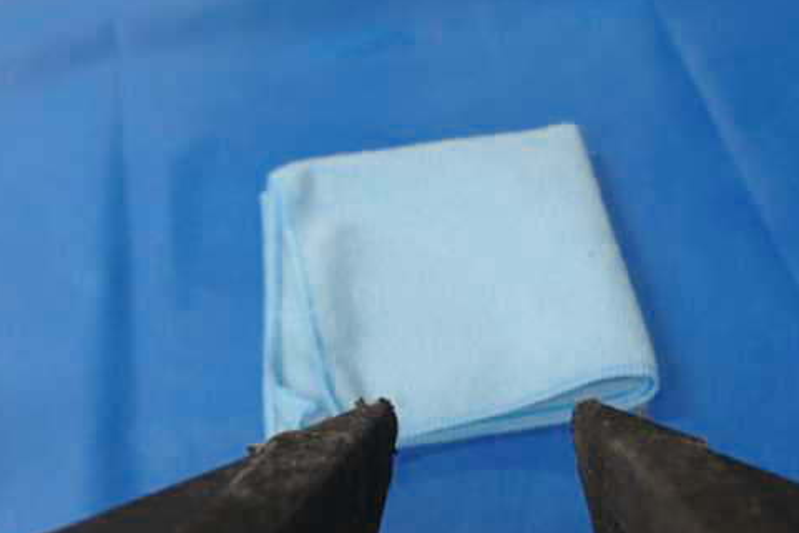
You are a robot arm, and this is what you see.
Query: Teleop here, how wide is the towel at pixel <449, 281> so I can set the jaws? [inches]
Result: Around 5.8in, I'd say.
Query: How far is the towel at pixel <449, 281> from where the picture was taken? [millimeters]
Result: Looks like 440mm.
